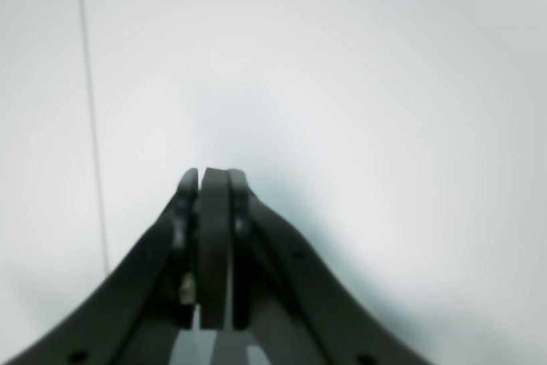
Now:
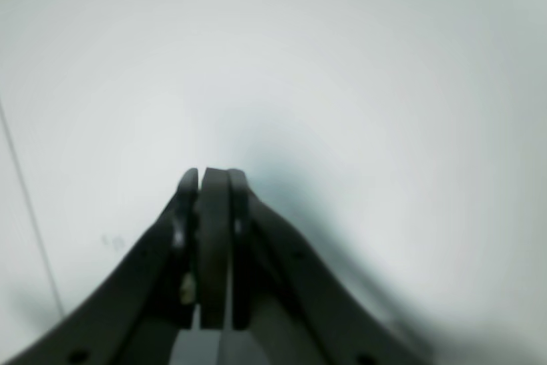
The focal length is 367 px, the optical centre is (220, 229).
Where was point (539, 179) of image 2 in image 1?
out of view
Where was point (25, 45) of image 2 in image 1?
[127, 100]
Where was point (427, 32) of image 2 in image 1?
[514, 168]
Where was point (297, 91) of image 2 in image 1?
[383, 198]
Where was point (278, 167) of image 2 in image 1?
[353, 266]
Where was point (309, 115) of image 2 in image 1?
[391, 223]
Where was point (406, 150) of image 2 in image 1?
[478, 274]
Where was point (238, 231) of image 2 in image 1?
on the gripper
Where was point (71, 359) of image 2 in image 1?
on the gripper
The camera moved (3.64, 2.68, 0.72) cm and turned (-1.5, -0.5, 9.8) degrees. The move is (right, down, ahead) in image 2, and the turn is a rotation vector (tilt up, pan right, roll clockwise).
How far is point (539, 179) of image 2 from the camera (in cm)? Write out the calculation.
In image 1: out of view, so can't triangulate
Depth ≈ 13.4 cm
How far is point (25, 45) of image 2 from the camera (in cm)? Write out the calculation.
In image 1: (127, 100)
Lens distortion: small
With the camera's turn undone = (127, 100) rotated by (1.5, 0.5, -9.8) degrees = (108, 107)
Shift in x = 108 - 25 = 83 px
Pixels from centre = 108 - 220 = -112 px
Depth = (focal length × move right - pixels from centre × move ahead) / shift = (367 × 3.64 - (-112) × 0.72) / 83 = (1335.88 - (-80.64)) / 83 = 1416.52 / 83 = 17.1 cm
